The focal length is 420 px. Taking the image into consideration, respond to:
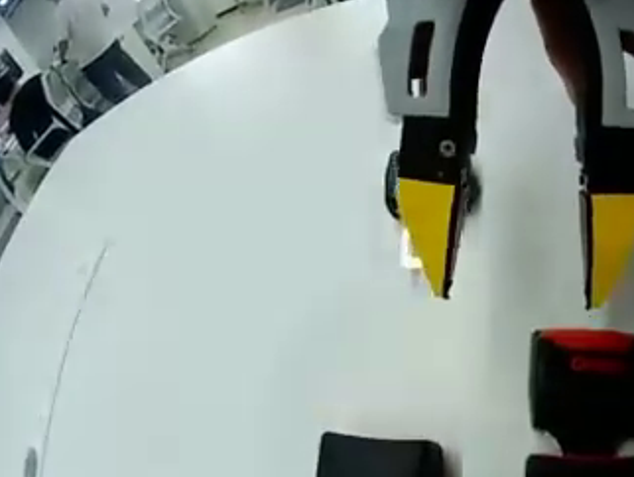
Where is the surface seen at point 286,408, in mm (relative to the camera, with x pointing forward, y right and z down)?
(212, -20, 89)

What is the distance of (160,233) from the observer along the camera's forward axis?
379 mm

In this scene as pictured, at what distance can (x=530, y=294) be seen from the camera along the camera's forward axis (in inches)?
7.42

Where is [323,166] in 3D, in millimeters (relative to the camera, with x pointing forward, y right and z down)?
(323, 3, -56)

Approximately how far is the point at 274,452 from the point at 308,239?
13.6 cm

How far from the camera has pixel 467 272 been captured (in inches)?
8.34

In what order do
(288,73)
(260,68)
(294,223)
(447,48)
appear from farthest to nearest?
(260,68)
(288,73)
(294,223)
(447,48)

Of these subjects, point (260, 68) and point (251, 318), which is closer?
point (251, 318)

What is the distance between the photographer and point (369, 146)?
316 mm

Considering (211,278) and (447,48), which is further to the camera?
(211,278)

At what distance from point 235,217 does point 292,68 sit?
244 millimetres

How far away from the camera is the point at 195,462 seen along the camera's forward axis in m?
0.22

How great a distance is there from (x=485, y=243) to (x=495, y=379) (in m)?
0.08

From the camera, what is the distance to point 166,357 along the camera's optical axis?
11.00 inches

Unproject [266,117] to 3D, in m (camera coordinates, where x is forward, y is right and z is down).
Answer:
(0.421, -0.057, -0.125)

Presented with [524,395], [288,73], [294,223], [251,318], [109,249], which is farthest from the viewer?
[288,73]

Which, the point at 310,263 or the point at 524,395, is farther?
the point at 310,263

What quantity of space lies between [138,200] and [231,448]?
32.7 centimetres

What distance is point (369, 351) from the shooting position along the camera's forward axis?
209 mm

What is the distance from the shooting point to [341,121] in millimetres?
356

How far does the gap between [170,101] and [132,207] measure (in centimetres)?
26.3

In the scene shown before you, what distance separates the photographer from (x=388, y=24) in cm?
13.4

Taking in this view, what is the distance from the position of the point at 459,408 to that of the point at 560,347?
2.25 inches
